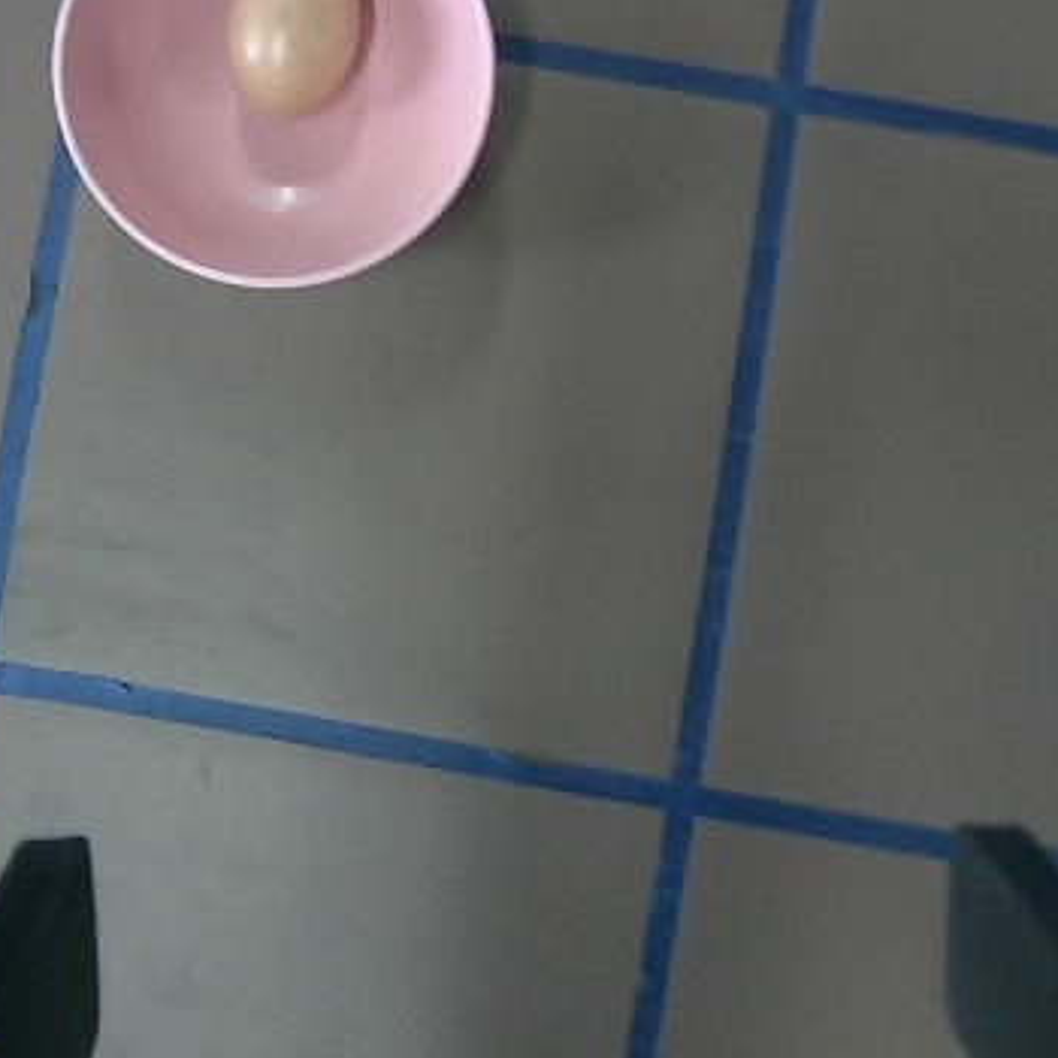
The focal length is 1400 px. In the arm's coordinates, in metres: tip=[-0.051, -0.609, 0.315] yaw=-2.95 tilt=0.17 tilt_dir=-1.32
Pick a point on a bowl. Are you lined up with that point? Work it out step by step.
Bowl: at (249, 197)
Spot straight below the gripper: (450, 593)
Offset right in the picture: about -0.067 m
Offset up in the picture: about 0.134 m
Picture right, in the arm's axes = (cos(yaw), sin(yaw)) = (cos(-2.95), sin(-2.95)) = (-0.982, -0.190)
Picture up, in the arm's axes = (-sin(yaw), cos(yaw)) = (0.190, -0.982)
Move = offset right * picture right + offset up * picture up = -0.067 * (-0.982, -0.190) + 0.134 * (0.190, -0.982) = (0.091, -0.119) m
New position = tip + move = (-0.051, -0.609) + (0.091, -0.119) = (0.040, -0.728) m
Length of the move = sqrt(0.091^2 + (-0.119)^2) = 0.150 m
Lined up (within 0.02 m)? 0.150 >= 0.02, so no
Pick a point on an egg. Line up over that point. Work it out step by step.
Egg: at (294, 1)
Spot straight below the gripper: (450, 593)
Offset right in the picture: about -0.048 m
Offset up in the picture: about 0.192 m
Picture right, in the arm's axes = (cos(yaw), sin(yaw)) = (cos(-2.95), sin(-2.95)) = (-0.982, -0.190)
Picture up, in the arm's axes = (-sin(yaw), cos(yaw)) = (0.190, -0.982)
Move = offset right * picture right + offset up * picture up = -0.048 * (-0.982, -0.190) + 0.192 * (0.190, -0.982) = (0.084, -0.179) m
New position = tip + move = (-0.051, -0.609) + (0.084, -0.179) = (0.033, -0.788) m
Length of the move = sqrt(0.084^2 + (-0.179)^2) = 0.198 m
Lined up before the move (within 0.02 m)? 0.198 >= 0.02, so no
